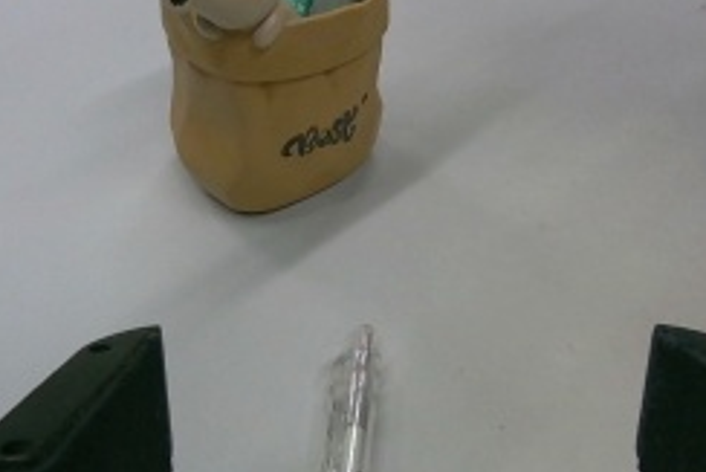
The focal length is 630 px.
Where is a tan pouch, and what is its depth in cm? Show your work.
Location: (276, 105)
Edges: (172, 116), (375, 81)
Span in the image = sqrt((375 - 172)^2 + (116 - 81)^2) = 206 px
Actual span ≈ 7.6 cm
Distance = focal length * actual span / span in the image = 630 * 7.6 / 206 = 23.2 cm
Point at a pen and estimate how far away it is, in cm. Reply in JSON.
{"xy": [354, 383], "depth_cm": 20.6}
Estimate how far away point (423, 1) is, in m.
0.35
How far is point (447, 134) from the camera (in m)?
0.28
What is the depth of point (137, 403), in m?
0.09
